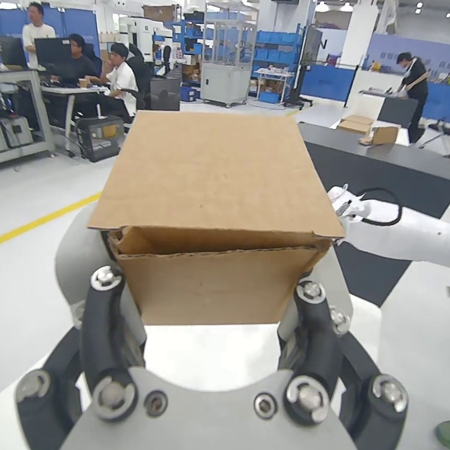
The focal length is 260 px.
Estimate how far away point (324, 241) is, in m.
0.085
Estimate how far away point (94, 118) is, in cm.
292.2
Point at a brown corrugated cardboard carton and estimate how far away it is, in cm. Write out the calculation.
Position in the image: (215, 209)
Endpoints: (92, 216), (339, 222)
Apparent size = √((339 - 92)² + (222 - 216)²) = 247 px
True size ≈ 7.9 cm
Distance = focal length × true size / apparent size = 260 × 7.9 / 247 = 8.3 cm
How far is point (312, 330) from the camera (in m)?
0.080
